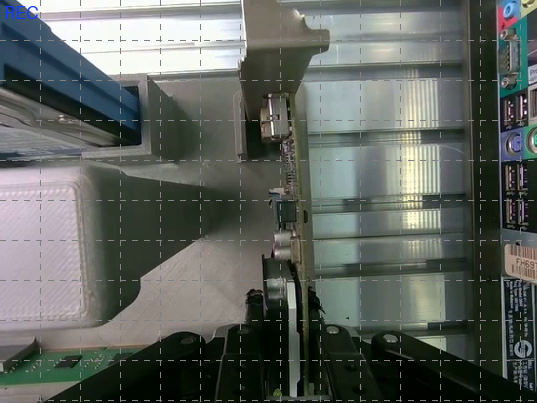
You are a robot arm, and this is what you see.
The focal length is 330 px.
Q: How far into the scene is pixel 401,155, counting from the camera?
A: about 0.199 metres
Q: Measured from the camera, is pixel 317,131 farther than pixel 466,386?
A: yep
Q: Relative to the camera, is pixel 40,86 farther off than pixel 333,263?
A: nope
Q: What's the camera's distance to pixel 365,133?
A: about 0.199 metres
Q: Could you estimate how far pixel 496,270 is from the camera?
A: about 0.185 metres
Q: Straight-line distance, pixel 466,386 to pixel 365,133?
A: about 0.149 metres
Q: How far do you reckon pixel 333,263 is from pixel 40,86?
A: about 0.167 metres
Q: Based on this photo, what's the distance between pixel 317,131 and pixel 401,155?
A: about 0.053 metres
